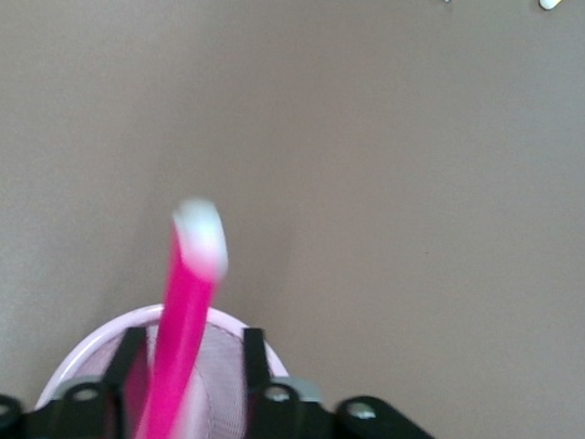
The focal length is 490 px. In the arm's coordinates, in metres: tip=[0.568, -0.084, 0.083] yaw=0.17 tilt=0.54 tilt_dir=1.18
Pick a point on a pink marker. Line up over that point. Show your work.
Pink marker: pixel (181, 335)
Spot straight below the gripper: (193, 356)
Gap right in the image ~ -0.006 m
Gap up in the image ~ 0.006 m
Image right, in the arm's axes = (cos(yaw), sin(yaw)) = (cos(0.17), sin(0.17)) = (0.986, 0.169)
Image up, in the arm's axes = (-sin(yaw), cos(yaw)) = (-0.169, 0.986)
Move = gap right * image right + gap up * image up = -0.006 * (0.986, 0.169) + 0.006 * (-0.169, 0.986) = (-0.007, 0.005) m
Target = tip + move = (0.568, -0.084) + (-0.007, 0.005) = (0.561, -0.079) m
Length of the move = sqrt((-0.007)**2 + 0.005**2) = 0.009 m
Already lined up (within 0.02 m)? 0.009 < 0.02, so yes
